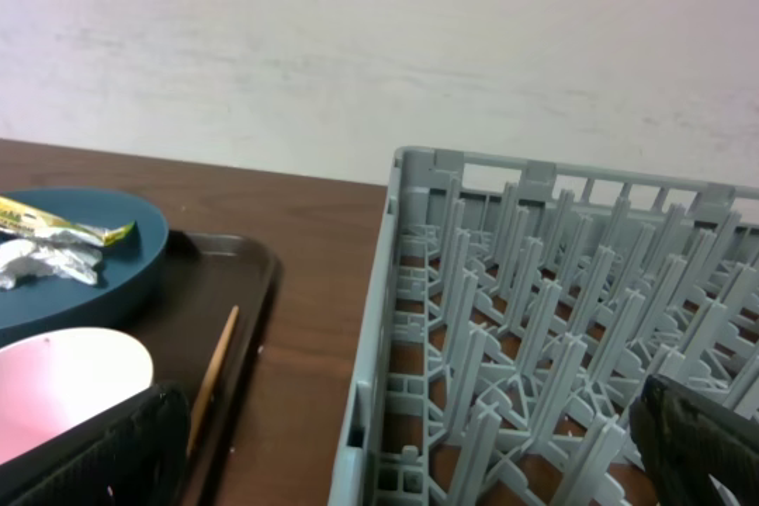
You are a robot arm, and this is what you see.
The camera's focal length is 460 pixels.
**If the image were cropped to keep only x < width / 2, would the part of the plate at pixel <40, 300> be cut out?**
no

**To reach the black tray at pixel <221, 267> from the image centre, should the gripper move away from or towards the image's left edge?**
towards

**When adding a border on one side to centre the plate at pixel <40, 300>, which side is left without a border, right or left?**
right

